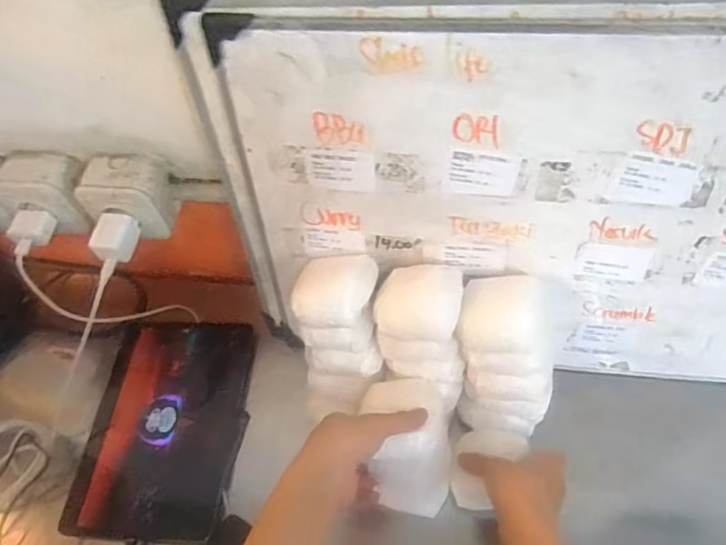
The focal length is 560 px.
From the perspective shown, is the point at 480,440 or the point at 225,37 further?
the point at 480,440

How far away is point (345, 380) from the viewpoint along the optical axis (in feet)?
1.947

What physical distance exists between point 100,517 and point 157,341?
20.7 cm

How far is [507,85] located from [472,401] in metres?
0.324

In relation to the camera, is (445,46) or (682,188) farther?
(682,188)

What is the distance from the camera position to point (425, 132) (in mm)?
457

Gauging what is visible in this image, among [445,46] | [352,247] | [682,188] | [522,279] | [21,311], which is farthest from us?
[21,311]

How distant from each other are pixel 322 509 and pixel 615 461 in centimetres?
41.8

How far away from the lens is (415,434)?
52.2 cm

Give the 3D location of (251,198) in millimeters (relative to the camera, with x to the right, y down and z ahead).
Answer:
(-106, -71, 548)

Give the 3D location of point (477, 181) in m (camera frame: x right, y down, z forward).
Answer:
(0.097, -0.077, 0.478)

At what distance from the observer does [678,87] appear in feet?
1.288

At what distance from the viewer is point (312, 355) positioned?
586mm

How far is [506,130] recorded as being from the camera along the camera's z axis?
44.1 centimetres

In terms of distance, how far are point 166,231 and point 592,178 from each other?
1.419ft

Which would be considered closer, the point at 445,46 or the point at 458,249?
the point at 445,46

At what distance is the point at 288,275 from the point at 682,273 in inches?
15.22

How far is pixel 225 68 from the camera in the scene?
453 mm

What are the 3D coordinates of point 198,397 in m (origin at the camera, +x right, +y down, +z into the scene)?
(-0.195, 0.149, 0.673)

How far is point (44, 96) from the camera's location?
22.80 inches

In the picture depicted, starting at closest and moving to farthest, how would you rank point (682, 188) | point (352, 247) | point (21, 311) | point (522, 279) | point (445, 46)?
1. point (445, 46)
2. point (682, 188)
3. point (522, 279)
4. point (352, 247)
5. point (21, 311)

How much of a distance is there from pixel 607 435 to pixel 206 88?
0.585 meters

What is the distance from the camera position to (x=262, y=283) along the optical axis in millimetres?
649
